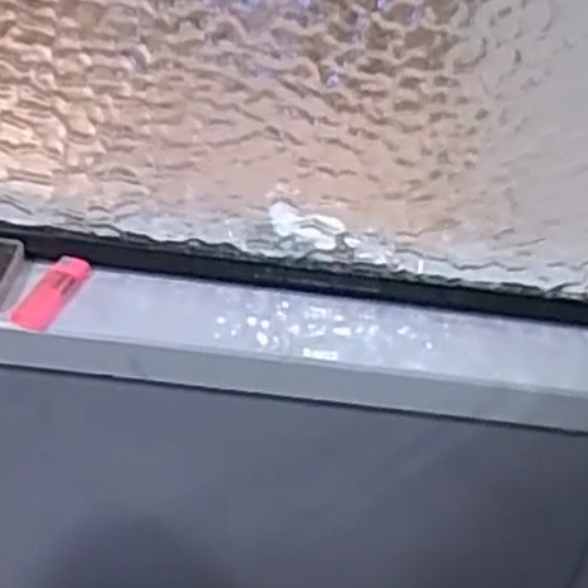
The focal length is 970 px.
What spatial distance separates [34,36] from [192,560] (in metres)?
0.412

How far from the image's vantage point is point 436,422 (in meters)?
0.669

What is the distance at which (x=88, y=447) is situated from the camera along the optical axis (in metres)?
0.717

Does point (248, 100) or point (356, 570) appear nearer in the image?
point (248, 100)

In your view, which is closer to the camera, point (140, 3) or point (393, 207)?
point (140, 3)

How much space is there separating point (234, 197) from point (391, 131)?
0.115 m

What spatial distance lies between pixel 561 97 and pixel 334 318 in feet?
0.711

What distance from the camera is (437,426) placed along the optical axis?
67.0 centimetres

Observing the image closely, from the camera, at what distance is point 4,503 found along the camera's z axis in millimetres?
753

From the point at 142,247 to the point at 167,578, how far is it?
0.280m

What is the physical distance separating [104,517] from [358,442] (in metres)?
0.220

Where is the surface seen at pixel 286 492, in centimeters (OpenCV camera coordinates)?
(-0.6, 15.2, 73.0)

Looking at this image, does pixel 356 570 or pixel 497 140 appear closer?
pixel 497 140

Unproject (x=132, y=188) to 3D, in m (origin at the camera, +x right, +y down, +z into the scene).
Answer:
(-0.110, -0.071, 0.678)

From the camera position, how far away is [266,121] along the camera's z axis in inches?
25.40

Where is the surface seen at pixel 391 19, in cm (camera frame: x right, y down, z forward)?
(6.1, -16.8, 61.8)

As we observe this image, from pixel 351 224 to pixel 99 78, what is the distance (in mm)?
192

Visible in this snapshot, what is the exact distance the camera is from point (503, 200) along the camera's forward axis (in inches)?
26.41

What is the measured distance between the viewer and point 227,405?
0.676 metres

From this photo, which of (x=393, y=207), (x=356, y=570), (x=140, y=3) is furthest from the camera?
(x=356, y=570)

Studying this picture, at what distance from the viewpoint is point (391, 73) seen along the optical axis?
0.634m

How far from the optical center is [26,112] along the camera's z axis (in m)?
0.657

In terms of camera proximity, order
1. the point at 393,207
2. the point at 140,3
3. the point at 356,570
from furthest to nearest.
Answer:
the point at 356,570, the point at 393,207, the point at 140,3
